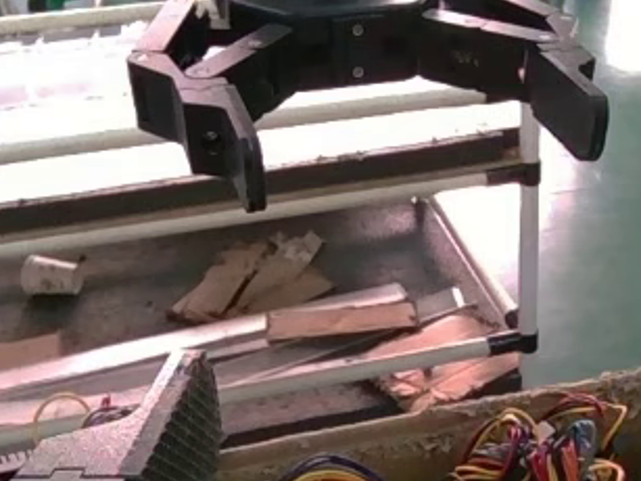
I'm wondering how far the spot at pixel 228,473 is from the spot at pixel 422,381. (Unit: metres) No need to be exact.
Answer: Approximately 1.03 metres.
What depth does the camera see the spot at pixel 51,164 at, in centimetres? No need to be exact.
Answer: Approximately 117 centimetres.
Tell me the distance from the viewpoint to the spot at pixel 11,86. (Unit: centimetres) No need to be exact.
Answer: Approximately 135 centimetres.
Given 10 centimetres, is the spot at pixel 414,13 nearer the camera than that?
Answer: No.
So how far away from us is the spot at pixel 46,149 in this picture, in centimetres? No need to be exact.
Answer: Approximately 108 centimetres.
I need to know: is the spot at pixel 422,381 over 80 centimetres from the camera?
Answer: Yes.
